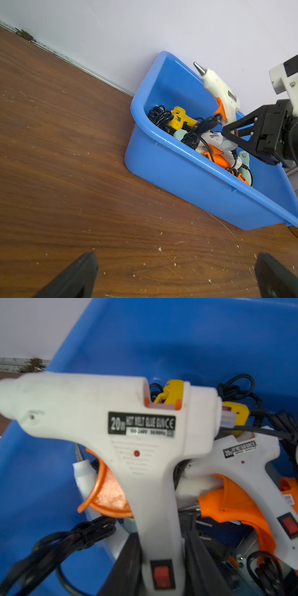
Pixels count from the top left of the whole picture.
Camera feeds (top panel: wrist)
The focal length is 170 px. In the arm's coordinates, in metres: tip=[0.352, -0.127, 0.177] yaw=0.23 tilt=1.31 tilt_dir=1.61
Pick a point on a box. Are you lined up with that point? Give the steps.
Box: pixel (192, 175)
Going straight down, the gripper lands at: (93, 296)
Error right in the picture ≈ 0.086 m
Error up in the picture ≈ 0.143 m
Picture right, in the arm's axes = (cos(yaw), sin(yaw)) = (cos(0.23), sin(0.23)) = (0.974, 0.228)
Picture up, in the arm's axes = (-sin(yaw), cos(yaw)) = (-0.228, 0.974)
Move = error right · picture right + error up · picture up = 0.086 · (0.974, 0.228) + 0.143 · (-0.228, 0.974) = (0.051, 0.159) m
Goal = tip + move = (0.352, -0.127) + (0.051, 0.159) = (0.403, 0.032) m
Distance to move = √(0.051² + 0.159²) = 0.167 m
Lined up (within 0.02 m)? 0.167 ≥ 0.02, so no
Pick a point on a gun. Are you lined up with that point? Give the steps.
Gun: pixel (218, 87)
Going straight down, the gripper lands at: (93, 296)
Error right in the picture ≈ 0.074 m
Error up in the picture ≈ 0.252 m
Picture right, in the arm's axes = (cos(yaw), sin(yaw)) = (cos(0.23), sin(0.23)) = (0.974, 0.228)
Picture up, in the arm's axes = (-sin(yaw), cos(yaw)) = (-0.228, 0.974)
Move = error right · picture right + error up · picture up = 0.074 · (0.974, 0.228) + 0.252 · (-0.228, 0.974) = (0.015, 0.262) m
Goal = tip + move = (0.352, -0.127) + (0.015, 0.262) = (0.367, 0.135) m
Distance to move = √(0.015² + 0.262²) = 0.262 m
Lined up (within 0.02 m)? 0.262 ≥ 0.02, so no
